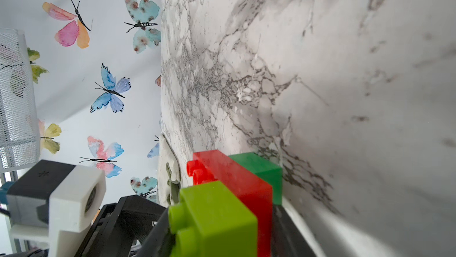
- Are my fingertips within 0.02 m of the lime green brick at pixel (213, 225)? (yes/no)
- no
